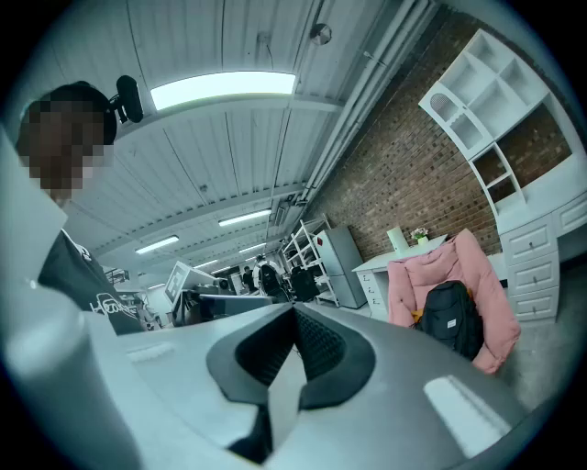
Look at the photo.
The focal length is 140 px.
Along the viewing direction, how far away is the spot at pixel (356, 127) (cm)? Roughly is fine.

156 centimeters

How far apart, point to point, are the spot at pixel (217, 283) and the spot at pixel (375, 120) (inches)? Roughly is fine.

91 inches

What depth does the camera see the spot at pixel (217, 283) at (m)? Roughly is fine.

0.22 meters

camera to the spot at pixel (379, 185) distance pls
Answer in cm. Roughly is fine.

172 centimeters

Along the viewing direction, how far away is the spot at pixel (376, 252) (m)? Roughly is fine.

2.11 meters

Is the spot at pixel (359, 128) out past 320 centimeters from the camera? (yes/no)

no

